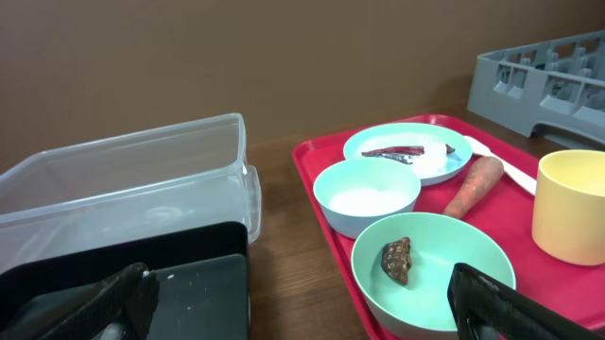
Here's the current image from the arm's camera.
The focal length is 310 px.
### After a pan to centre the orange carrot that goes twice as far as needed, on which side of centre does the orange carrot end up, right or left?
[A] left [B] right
A

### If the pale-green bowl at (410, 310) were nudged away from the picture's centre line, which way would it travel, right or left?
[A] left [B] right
B

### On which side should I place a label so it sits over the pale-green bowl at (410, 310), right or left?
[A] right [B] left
A

